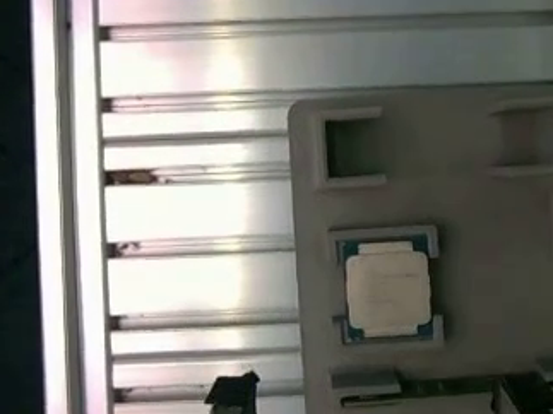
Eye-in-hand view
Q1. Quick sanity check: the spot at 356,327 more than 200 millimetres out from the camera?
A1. yes

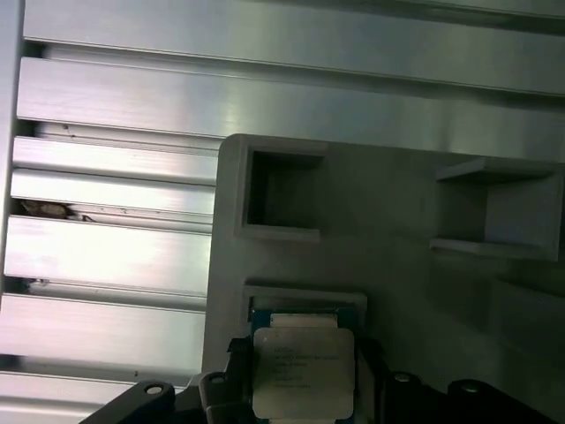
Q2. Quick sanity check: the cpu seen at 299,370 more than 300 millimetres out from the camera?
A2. no

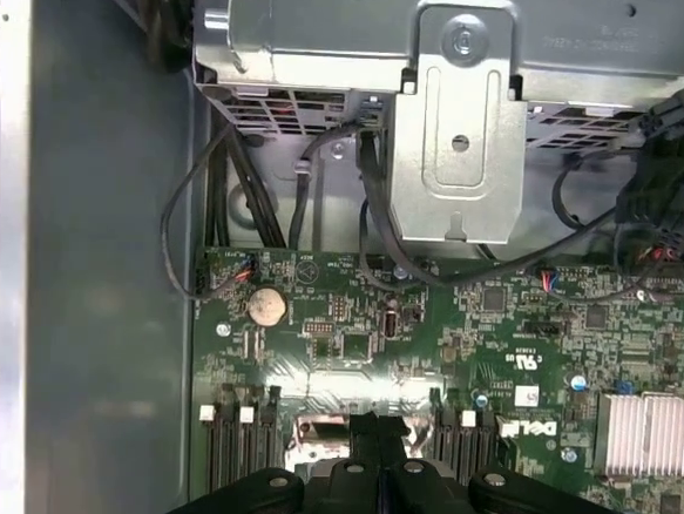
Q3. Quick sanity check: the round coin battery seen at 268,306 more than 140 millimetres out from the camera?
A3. yes

